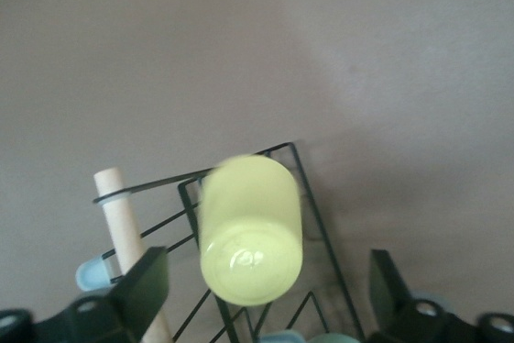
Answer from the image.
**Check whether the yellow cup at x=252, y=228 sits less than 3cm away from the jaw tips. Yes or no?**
Yes.

